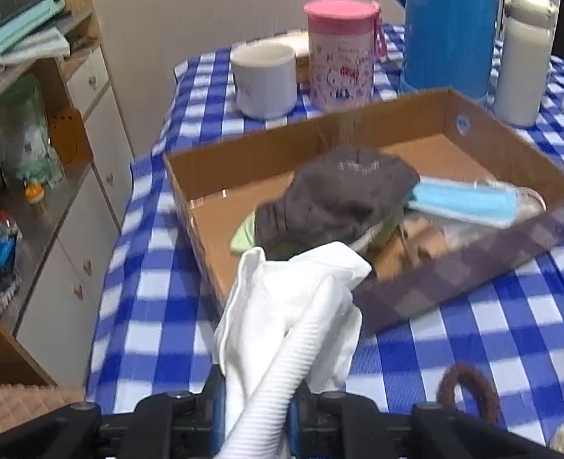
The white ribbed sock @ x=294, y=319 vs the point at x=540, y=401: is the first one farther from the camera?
No.
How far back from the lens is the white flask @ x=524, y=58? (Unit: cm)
Looks like 47.4cm.
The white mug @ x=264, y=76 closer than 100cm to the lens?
Yes.
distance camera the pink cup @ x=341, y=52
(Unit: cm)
50.5cm.
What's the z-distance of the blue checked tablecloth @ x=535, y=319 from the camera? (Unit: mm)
The camera is 313mm from the blue checked tablecloth @ x=535, y=319.
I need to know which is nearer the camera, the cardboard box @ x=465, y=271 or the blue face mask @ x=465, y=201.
The cardboard box is closer to the camera.
